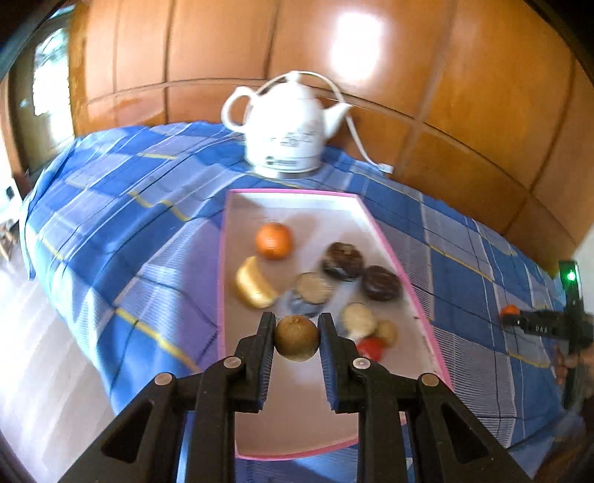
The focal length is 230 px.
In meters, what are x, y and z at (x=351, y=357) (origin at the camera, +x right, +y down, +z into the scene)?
(0.021, 0.037, 0.079)

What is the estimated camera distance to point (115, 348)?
15.4 cm

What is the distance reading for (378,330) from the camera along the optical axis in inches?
7.28

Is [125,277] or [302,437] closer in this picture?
[302,437]

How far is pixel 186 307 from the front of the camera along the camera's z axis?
176 millimetres

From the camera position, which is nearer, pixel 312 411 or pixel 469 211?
pixel 312 411

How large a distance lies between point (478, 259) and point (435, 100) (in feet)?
1.159

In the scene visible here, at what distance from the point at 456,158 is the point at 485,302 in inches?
13.60

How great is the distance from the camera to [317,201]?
321mm

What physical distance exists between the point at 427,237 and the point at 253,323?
320 millimetres

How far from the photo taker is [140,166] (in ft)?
1.244

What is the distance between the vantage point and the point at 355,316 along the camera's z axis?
0.187 meters

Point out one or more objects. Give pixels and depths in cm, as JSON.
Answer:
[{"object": "white kettle", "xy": [284, 124], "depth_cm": 32.2}, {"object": "red fruit", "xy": [369, 347], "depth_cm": 17.2}, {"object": "small brown round fruit", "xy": [297, 338], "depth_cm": 9.9}, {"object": "wooden wall panels", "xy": [446, 92], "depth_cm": 31.3}]

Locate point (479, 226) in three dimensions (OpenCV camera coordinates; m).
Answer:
(0.459, -0.081, 0.429)

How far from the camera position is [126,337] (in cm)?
16.2

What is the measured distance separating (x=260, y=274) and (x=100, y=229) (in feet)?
0.818

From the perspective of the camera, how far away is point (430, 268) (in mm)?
297
